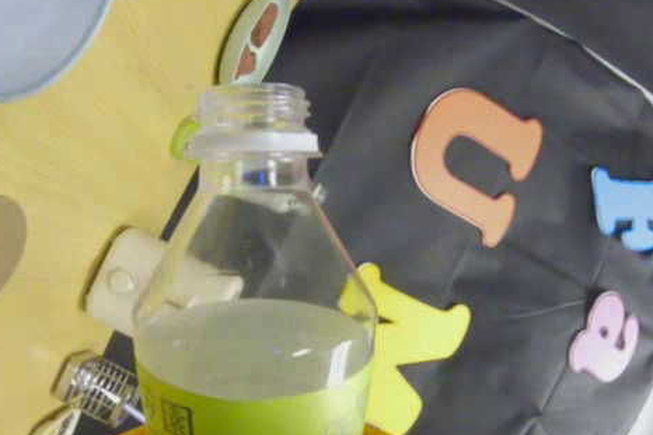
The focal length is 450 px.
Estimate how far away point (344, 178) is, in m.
0.825
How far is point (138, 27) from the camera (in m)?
0.394
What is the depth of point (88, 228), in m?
0.546
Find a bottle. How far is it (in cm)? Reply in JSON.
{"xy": [254, 348], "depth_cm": 9.7}
